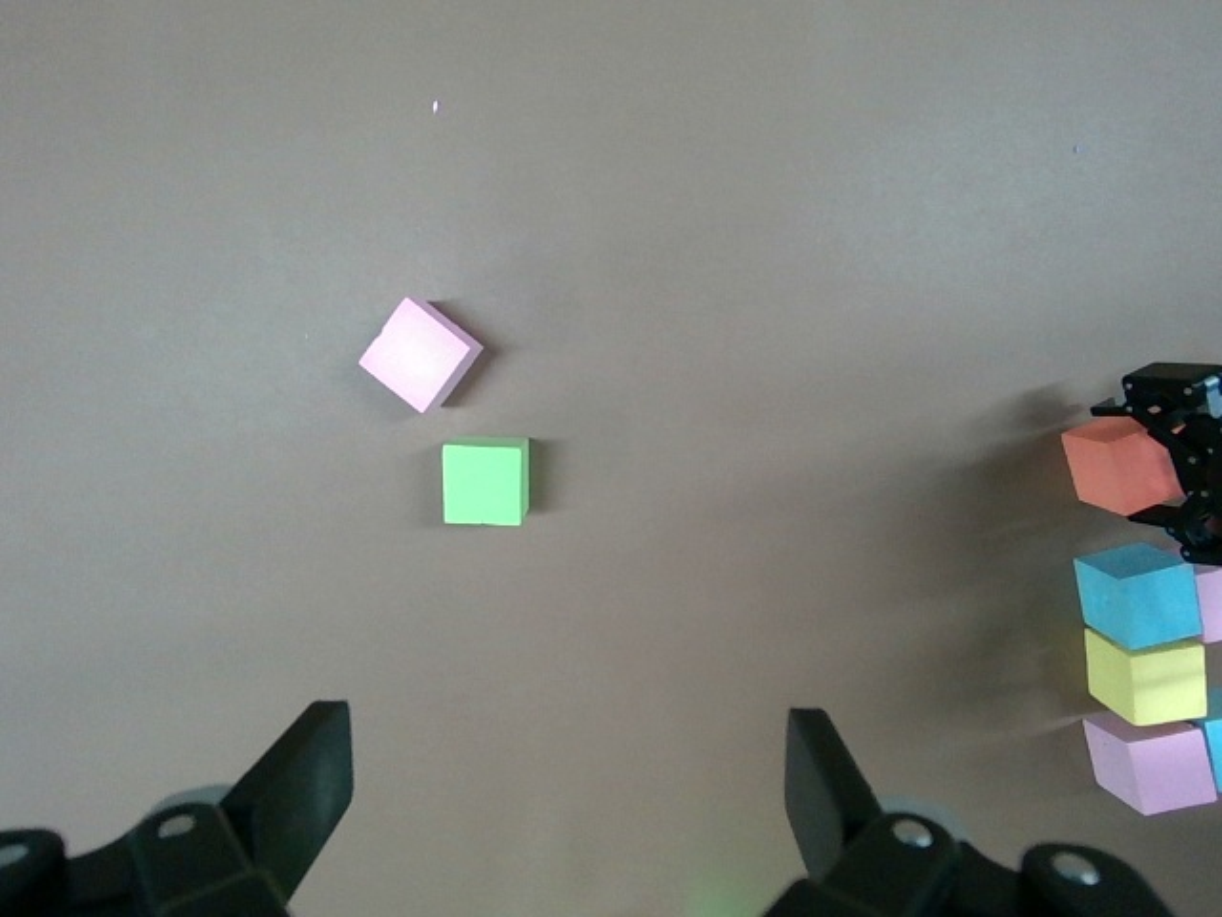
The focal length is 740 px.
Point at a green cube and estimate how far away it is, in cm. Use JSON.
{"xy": [485, 469], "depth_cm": 55.7}
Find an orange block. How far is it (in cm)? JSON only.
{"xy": [1121, 469], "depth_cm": 53.4}
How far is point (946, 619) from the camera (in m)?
0.64
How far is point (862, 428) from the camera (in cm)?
61.4
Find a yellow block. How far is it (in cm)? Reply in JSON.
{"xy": [1152, 686], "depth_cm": 58.9}
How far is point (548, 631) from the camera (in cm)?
64.1
